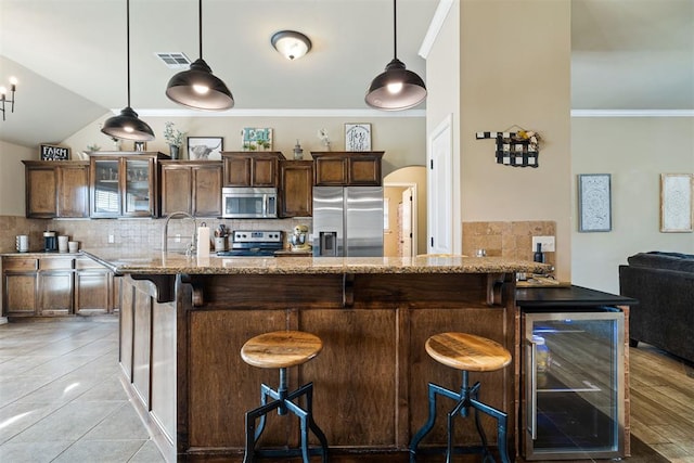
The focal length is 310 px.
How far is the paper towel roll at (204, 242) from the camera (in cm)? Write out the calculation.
Edges: (204, 223), (203, 257)
Physical size ≈ 21.5 cm
Size in pixels = sqrt((204 - 203)^2 + (257 - 223)^2) = 34 px
Distance = focal length * physical size / size in pixels = 310 * 21.5 / 34 = 196.0 cm
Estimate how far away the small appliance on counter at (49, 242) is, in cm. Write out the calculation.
Edges: (50, 230), (50, 252)
Physical size ≈ 33.0 cm
Size in pixels = 252 - 230 = 22 px
Distance = focal length * physical size / size in pixels = 310 * 33.0 / 22 = 465.0 cm
